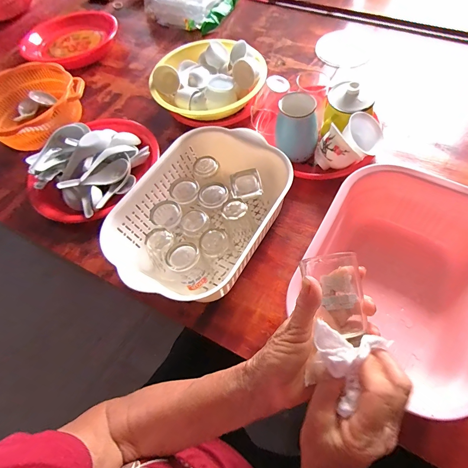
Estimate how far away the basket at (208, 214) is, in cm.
49.9
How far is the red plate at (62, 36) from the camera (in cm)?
86.6
